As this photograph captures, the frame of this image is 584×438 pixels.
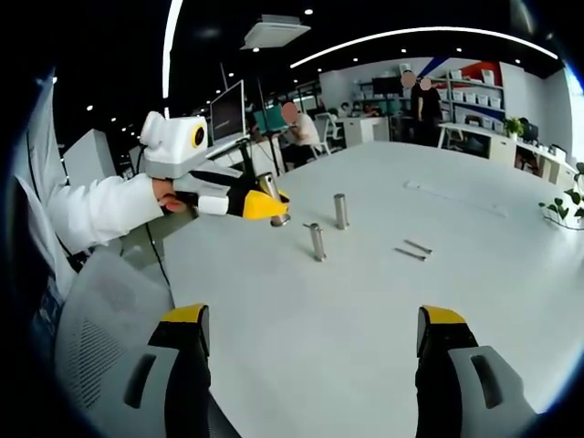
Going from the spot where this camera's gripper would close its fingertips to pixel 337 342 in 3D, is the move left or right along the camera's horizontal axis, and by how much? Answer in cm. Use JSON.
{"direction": "right", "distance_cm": 3.3}

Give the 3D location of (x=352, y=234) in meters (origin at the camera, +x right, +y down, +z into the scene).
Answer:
(0.089, 0.018, 0.341)

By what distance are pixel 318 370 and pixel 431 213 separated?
1.165ft

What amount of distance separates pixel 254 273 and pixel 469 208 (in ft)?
1.546

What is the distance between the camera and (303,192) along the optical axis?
545 mm

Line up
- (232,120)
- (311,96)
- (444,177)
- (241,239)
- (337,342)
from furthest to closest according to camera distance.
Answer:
(311,96) > (232,120) > (444,177) > (241,239) > (337,342)

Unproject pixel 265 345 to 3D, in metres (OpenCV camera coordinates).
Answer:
(-0.043, 0.141, 0.191)

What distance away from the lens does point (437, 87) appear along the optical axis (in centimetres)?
295.7

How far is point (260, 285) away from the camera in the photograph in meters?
0.277

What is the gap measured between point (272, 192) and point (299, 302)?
143mm

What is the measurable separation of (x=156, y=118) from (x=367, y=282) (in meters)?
0.321

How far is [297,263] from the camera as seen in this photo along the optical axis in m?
0.304

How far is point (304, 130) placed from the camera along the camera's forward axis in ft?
6.331

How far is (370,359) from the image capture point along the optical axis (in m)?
0.154

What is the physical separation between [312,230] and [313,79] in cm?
623.9

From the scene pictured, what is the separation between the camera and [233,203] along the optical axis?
194 millimetres

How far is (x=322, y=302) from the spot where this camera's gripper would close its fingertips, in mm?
115

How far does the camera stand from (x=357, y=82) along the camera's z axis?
4265mm

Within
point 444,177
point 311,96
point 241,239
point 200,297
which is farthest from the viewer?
point 311,96

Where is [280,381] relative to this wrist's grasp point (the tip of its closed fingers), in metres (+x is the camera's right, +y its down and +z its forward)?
(-0.027, 0.100, 0.024)

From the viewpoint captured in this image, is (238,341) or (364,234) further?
(364,234)

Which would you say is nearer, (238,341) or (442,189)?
(238,341)

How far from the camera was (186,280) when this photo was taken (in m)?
0.311

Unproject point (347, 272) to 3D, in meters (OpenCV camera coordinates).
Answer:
(0.063, 0.069, 0.267)

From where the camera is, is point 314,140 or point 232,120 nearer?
point 232,120

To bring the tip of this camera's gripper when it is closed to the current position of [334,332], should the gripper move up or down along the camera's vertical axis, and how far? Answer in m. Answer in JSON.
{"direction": "down", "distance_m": 0.060}

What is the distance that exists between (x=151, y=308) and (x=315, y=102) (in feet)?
19.918
